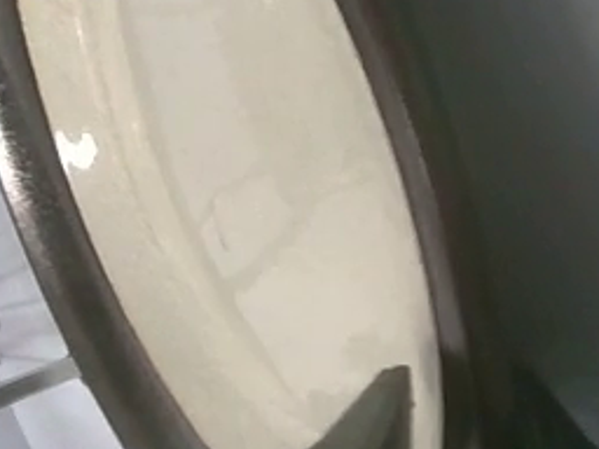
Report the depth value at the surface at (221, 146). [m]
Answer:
approx. 0.199 meters
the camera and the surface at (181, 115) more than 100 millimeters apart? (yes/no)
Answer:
yes
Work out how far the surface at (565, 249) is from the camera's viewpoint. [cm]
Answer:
approx. 12.5 centimeters
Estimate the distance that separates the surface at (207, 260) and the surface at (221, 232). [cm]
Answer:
approx. 1.5 centimeters
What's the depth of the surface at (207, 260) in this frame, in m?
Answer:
approx. 0.228 meters
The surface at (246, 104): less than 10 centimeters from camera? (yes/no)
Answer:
no
